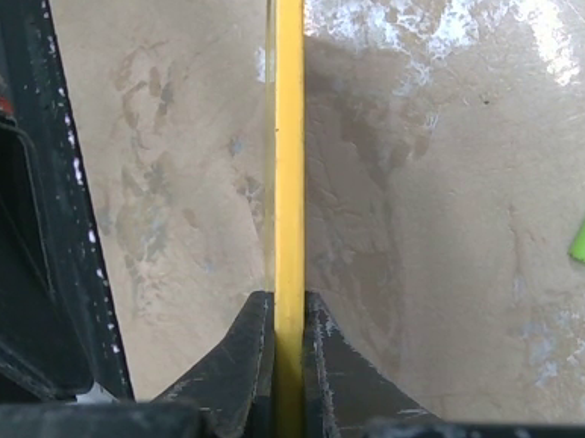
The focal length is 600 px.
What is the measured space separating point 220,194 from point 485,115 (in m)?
0.149

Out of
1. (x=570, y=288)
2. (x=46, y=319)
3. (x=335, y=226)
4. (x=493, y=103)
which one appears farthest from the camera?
(x=335, y=226)

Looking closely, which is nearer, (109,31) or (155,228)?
(155,228)

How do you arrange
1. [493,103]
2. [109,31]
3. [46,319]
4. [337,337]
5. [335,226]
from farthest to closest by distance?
[109,31] > [335,226] > [493,103] > [46,319] > [337,337]

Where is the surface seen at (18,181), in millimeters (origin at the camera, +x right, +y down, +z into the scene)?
(-77, -11, 169)

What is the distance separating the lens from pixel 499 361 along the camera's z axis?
272mm

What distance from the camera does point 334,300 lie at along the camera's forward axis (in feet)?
1.008

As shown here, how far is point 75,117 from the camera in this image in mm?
392

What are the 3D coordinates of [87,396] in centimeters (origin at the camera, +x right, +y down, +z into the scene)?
(-5.1, 4.4, 14.7)

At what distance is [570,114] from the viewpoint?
269 mm

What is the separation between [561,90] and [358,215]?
0.112m

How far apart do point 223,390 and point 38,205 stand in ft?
0.355

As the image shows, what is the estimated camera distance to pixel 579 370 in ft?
0.846

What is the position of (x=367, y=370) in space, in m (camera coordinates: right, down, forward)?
(0.012, 0.024, 0.092)

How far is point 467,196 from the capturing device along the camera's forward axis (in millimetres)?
285

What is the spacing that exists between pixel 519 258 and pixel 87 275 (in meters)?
0.254

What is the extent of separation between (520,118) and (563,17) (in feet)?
0.164

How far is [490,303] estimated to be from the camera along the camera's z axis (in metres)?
0.276

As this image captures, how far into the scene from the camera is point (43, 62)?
40.6 centimetres

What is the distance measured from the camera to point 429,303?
0.287 m

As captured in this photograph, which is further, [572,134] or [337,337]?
[572,134]

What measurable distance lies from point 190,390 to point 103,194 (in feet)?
1.031

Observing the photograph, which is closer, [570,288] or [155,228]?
[570,288]
